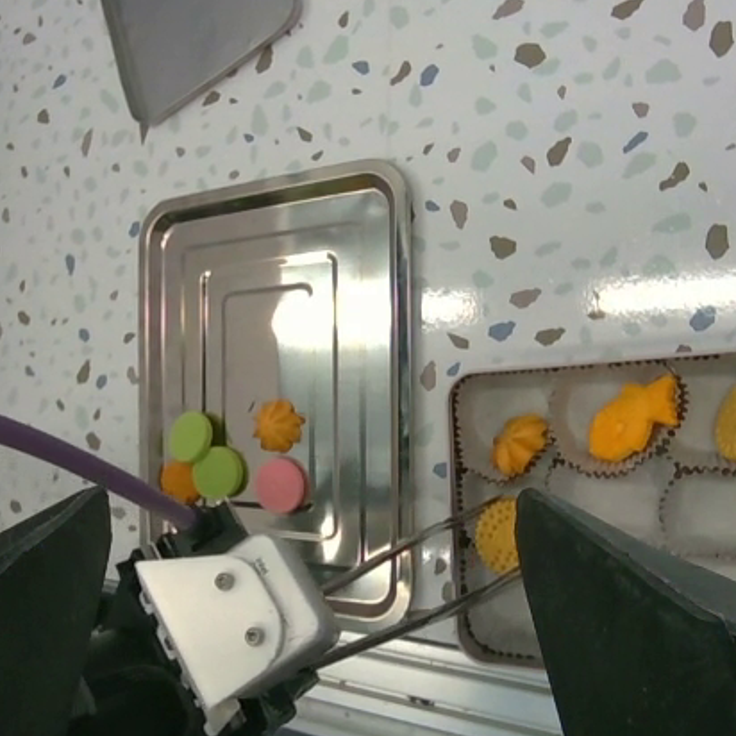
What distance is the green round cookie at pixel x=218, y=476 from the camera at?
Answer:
579 millimetres.
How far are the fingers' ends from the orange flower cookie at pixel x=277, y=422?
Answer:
404 millimetres.
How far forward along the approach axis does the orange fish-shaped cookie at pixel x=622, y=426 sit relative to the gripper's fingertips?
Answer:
177 millimetres.
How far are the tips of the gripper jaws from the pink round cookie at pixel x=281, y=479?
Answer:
408 millimetres.
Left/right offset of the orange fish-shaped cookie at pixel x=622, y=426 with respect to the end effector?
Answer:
Right by 179 millimetres.
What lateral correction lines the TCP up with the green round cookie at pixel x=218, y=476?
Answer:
Left by 80 millimetres.
